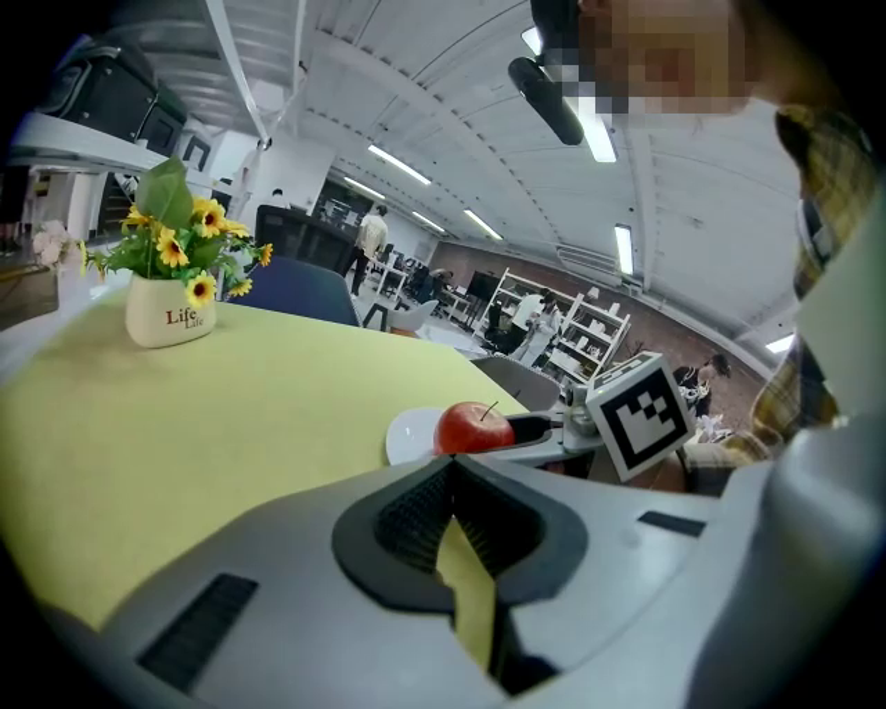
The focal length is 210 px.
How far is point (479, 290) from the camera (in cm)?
489.9
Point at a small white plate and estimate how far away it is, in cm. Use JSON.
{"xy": [410, 432], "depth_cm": 23.0}
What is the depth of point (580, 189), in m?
2.064
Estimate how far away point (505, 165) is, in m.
2.373
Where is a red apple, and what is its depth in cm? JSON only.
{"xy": [468, 427], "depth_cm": 17.8}
